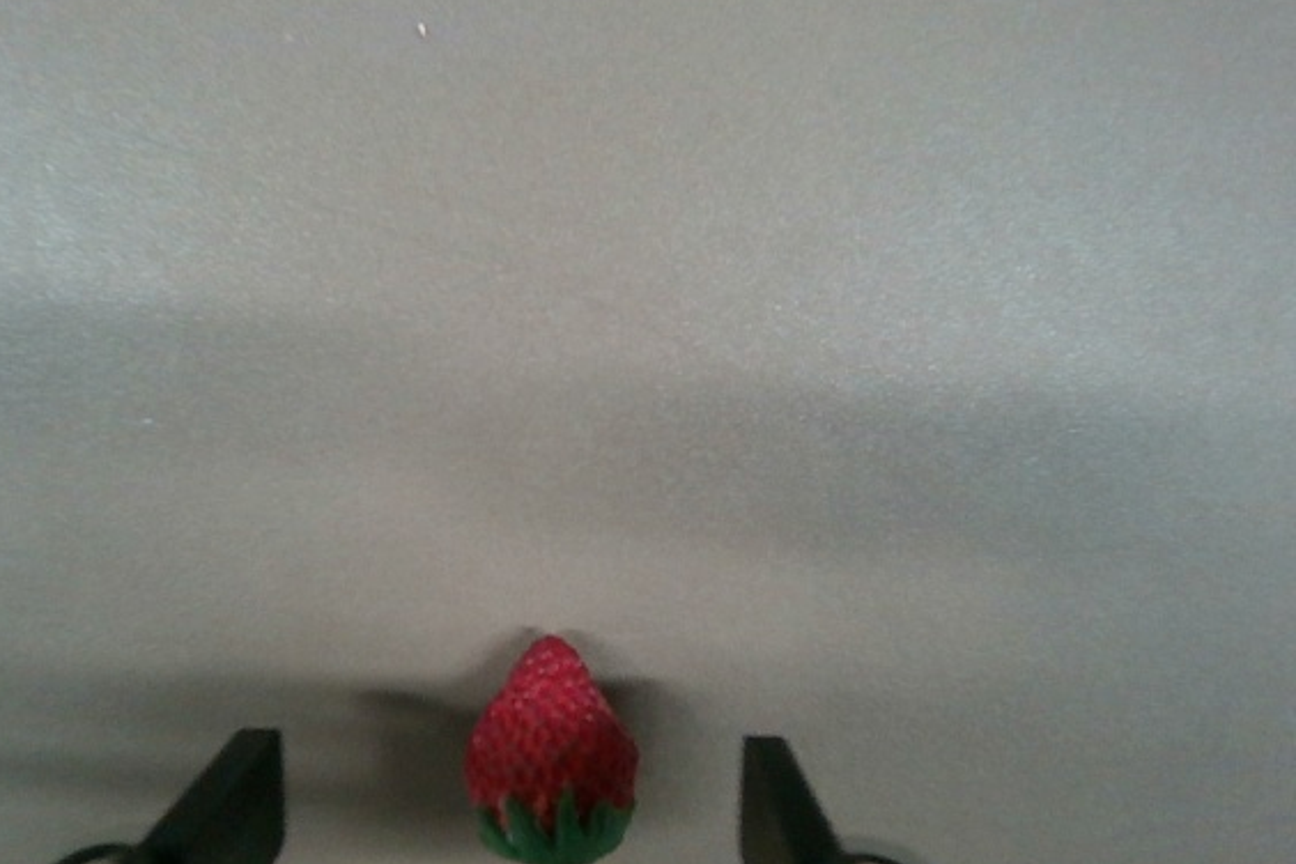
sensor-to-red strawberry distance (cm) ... 15
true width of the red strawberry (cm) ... 3
